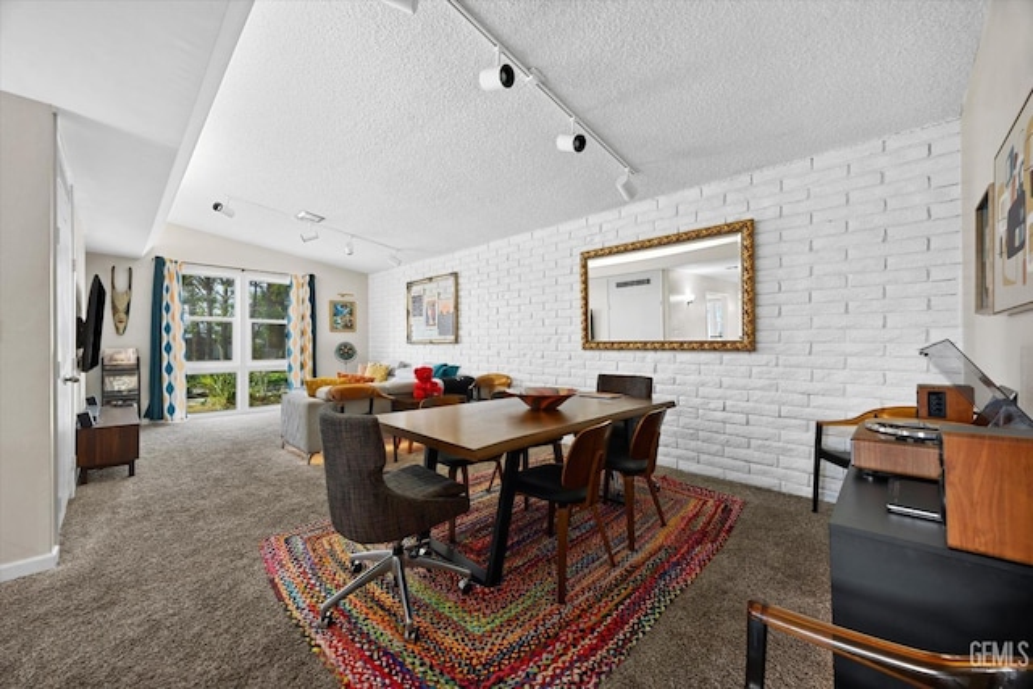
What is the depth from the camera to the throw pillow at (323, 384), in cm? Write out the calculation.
Edge pixels: (306, 390), (338, 379)
Real size parallel to the image plane ≈ 37.2 cm
Size in pixels = √((338 - 306)² + (390 - 379)²) = 34 px
Focal length ≈ 410 px
Depth = focal length · real size / size in pixels = 410 · 37.2 / 34 = 448.6 cm
